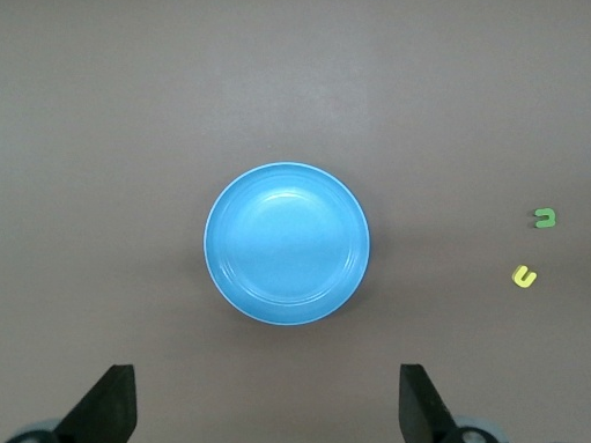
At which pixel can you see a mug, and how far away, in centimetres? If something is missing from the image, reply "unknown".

unknown

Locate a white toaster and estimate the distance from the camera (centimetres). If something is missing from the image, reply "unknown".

unknown

